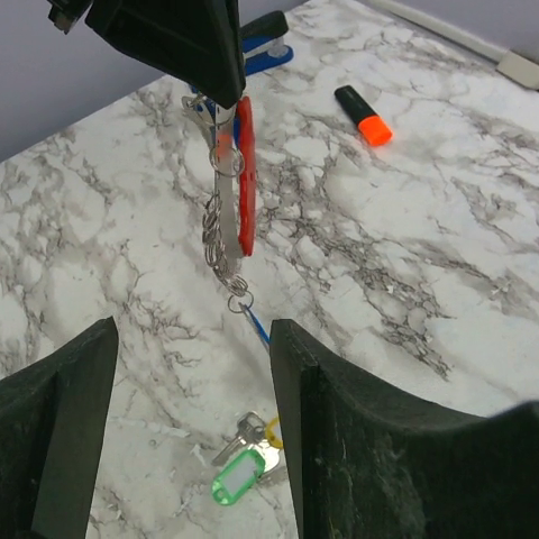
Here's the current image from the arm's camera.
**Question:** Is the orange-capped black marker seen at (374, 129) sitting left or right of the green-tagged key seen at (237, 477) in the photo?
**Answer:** Right.

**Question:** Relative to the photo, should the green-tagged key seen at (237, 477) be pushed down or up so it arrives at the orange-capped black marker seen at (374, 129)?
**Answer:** Up.

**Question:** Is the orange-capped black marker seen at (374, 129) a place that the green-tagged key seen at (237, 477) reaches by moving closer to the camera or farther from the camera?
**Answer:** Farther.

